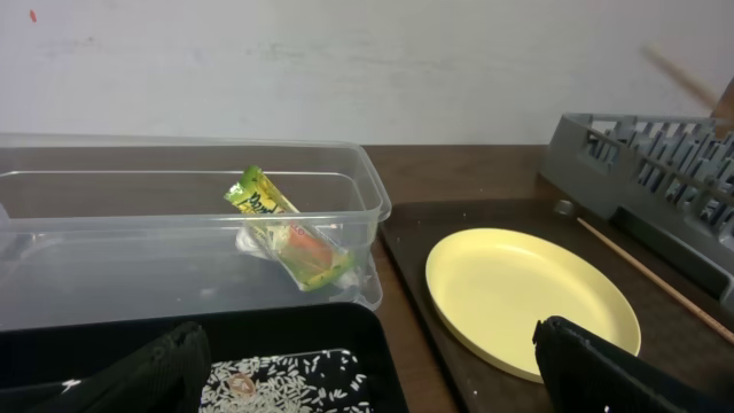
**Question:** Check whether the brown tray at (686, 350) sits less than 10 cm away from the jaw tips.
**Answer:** no

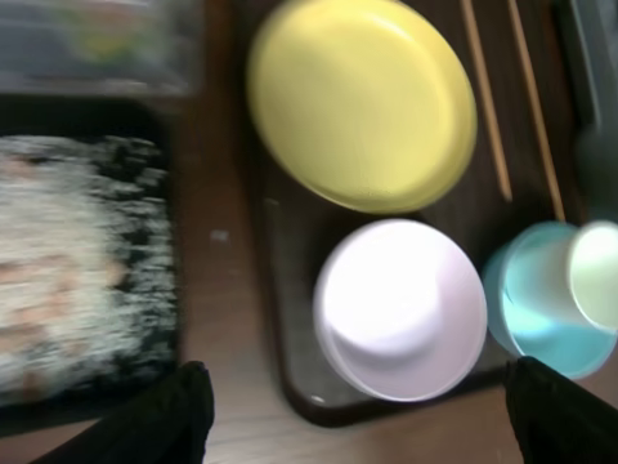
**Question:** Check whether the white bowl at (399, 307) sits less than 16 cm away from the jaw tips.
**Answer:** no

